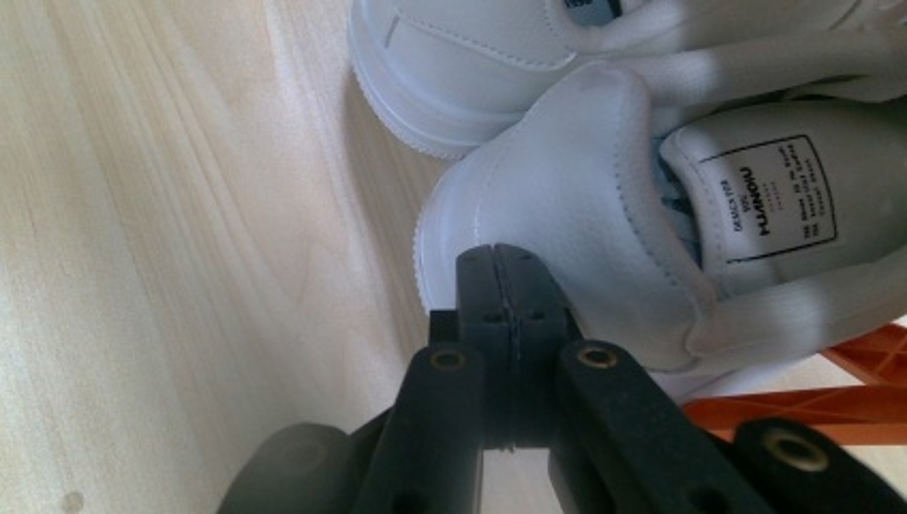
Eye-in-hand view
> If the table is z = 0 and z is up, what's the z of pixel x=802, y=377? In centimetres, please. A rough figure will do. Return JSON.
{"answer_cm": 0}
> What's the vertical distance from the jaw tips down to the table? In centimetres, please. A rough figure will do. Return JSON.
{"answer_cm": 8}
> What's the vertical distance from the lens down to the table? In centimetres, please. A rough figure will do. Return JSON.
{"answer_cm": 19}
